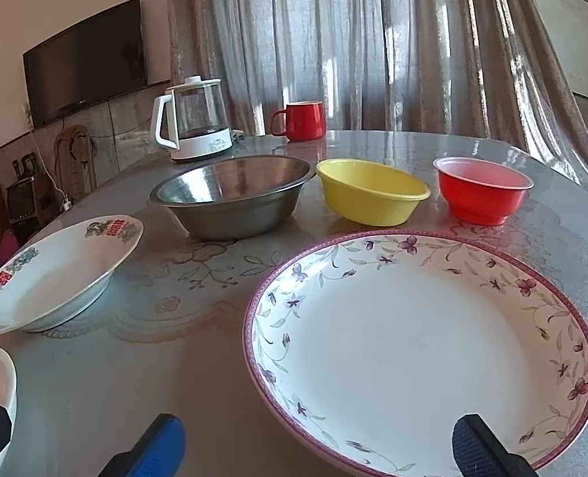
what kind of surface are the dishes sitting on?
they're on a shiny grey tabletop with a floral pattern.

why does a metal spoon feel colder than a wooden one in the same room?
metal conducts heat away from your hand faster than wood does.

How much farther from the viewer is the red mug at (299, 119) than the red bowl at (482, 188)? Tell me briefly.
0.428 metres more distance.

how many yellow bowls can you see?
there is one yellow bowl.

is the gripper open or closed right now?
it's open

